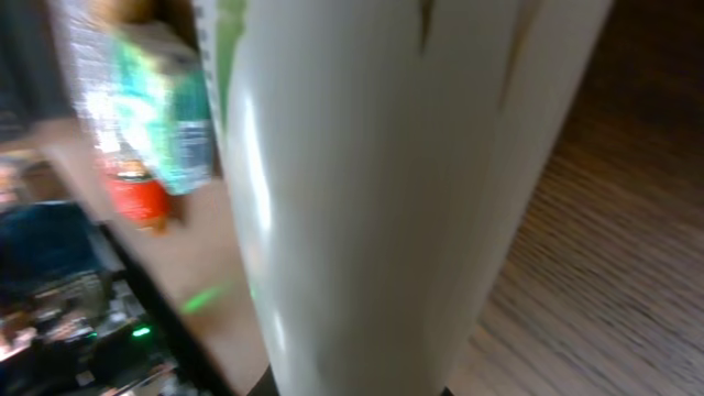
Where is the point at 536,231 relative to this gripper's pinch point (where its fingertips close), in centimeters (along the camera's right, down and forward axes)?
(5.0, -2.6, -0.1)

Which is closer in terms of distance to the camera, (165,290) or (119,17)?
(119,17)

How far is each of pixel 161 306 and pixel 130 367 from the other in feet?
0.236

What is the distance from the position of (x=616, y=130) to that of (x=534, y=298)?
0.167ft

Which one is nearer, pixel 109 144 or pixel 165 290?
pixel 109 144

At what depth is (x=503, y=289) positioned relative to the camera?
0.351 feet

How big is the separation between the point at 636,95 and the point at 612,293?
0.155 feet

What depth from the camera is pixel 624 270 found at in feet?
0.272

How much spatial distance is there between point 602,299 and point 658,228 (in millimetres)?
23

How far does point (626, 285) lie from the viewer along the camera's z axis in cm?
8.4

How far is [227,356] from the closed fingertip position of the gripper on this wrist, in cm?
29.6

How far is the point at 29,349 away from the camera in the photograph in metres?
0.367

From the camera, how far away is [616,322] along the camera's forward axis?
8.8cm

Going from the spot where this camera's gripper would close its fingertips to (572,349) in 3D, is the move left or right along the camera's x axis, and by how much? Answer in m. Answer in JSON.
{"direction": "right", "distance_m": 0.063}

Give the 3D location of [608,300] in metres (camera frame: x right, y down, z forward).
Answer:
(0.064, 0.026, 0.088)

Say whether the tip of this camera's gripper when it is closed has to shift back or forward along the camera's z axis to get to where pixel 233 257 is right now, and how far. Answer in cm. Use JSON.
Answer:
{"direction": "forward", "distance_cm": 14.6}

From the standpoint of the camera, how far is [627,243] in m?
0.081

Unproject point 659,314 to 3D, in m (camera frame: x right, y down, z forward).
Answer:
(0.071, 0.027, 0.081)

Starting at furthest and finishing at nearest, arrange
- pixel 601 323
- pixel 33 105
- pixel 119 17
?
1. pixel 33 105
2. pixel 119 17
3. pixel 601 323

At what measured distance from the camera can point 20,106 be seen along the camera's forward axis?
1.295 feet

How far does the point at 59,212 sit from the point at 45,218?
4.5cm

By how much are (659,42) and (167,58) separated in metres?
0.173

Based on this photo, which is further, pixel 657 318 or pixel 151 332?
pixel 151 332

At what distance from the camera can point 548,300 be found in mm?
98

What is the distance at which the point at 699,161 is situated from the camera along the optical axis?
6.8 centimetres

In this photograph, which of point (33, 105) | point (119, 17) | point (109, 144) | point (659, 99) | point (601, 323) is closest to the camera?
point (659, 99)

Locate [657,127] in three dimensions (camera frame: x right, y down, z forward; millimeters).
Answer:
(61, -14, 70)
